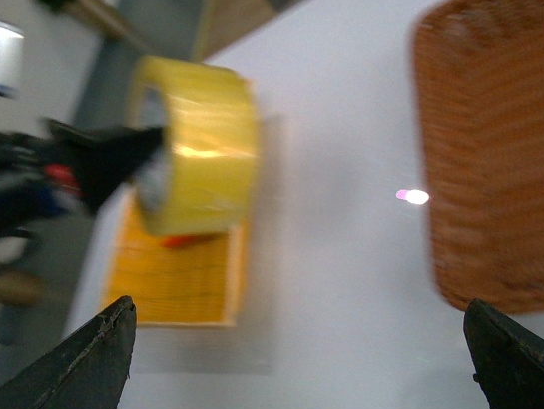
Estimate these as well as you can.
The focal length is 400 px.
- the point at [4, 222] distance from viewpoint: 0.26 metres.
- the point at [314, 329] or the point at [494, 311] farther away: The point at [314, 329].
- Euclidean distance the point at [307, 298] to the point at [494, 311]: 0.40 metres.
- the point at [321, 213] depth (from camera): 0.52 metres.
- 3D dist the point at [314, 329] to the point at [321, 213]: 0.15 metres.
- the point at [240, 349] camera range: 0.50 metres.
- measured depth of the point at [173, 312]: 0.59 metres.
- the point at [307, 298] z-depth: 0.48 metres.
